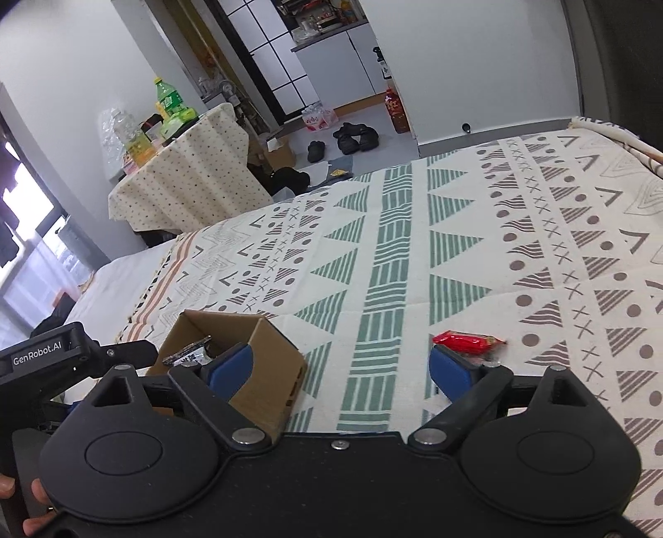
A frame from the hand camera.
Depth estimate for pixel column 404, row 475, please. 4.6 centimetres.
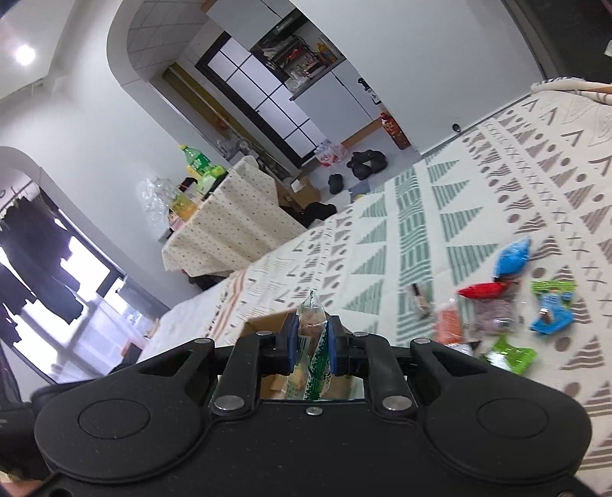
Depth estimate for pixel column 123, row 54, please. 135.6 centimetres.
